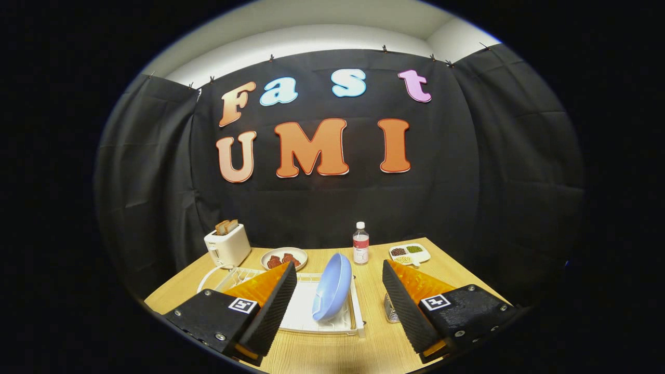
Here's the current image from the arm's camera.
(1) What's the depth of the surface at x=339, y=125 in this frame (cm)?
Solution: 74.3
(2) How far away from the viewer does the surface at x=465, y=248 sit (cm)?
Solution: 75.3
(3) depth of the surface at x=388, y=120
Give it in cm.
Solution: 73.3
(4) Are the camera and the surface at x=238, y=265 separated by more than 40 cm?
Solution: Yep
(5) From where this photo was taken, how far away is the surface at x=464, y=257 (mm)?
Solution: 756
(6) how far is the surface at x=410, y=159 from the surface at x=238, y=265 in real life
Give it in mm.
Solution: 944
